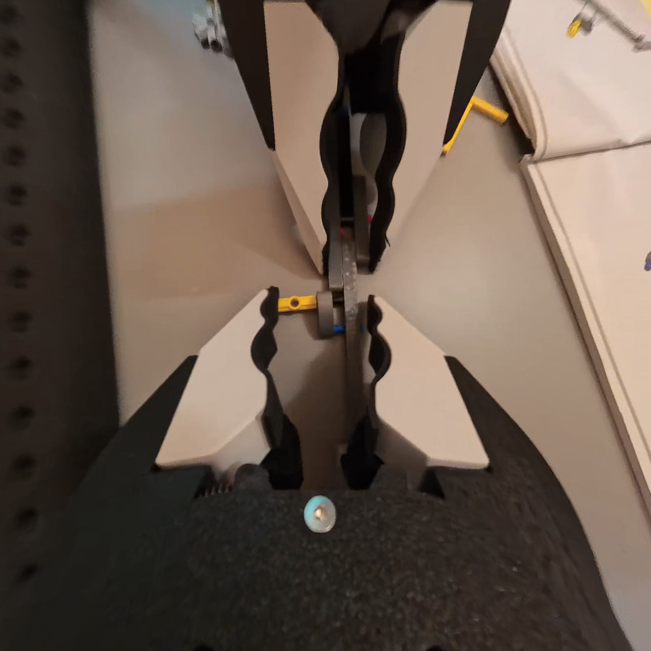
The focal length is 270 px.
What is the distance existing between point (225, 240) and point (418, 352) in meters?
0.125

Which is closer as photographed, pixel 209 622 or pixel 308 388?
pixel 209 622

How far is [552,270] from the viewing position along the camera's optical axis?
16.6cm

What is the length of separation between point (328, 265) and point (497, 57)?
6.99 inches

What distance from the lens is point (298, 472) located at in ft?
0.465

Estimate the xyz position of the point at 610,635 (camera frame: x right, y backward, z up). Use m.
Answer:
(0.042, -0.040, -0.045)

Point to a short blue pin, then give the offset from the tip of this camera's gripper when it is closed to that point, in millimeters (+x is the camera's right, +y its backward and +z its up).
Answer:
(339, 328), offset (8, 2, -17)

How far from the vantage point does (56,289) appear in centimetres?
13.2

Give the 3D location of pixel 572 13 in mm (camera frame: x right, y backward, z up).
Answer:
(169, -187, 214)

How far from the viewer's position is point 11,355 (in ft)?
0.407

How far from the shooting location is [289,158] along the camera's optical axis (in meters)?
0.112

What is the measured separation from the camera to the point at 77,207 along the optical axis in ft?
0.471

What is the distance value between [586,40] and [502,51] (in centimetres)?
6.5

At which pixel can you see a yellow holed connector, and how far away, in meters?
(296, 303), 0.152 meters

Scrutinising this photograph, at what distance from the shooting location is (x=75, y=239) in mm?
140

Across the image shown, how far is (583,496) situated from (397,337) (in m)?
0.150

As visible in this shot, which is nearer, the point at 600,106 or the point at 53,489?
the point at 53,489

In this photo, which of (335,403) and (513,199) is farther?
(513,199)

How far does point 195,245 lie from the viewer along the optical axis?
15.7cm
